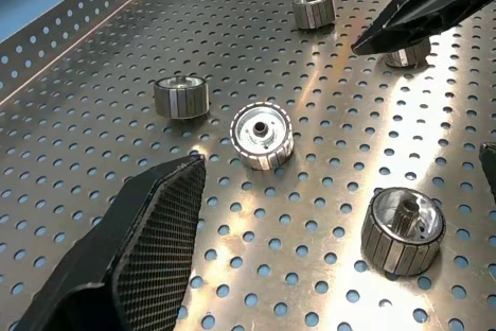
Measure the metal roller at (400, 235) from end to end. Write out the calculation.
Real size ≈ 3.9 cm
Opposite edges: (389, 271), (416, 191)
Size in the image = √((416 − 389)² + (271 − 191)²) = 84 px
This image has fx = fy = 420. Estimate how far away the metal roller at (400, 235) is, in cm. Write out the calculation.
Distance = focal length × real size ÷ size in the image = 420 × 3.9 ÷ 84 = 19.5 cm
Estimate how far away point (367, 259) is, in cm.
20.5
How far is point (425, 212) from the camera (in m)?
0.192
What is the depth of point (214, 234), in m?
0.221
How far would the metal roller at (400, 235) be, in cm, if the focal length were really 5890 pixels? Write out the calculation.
Distance = focal length × real size ÷ size in the image = 5890 × 3.9 ÷ 84 = 273.5 cm
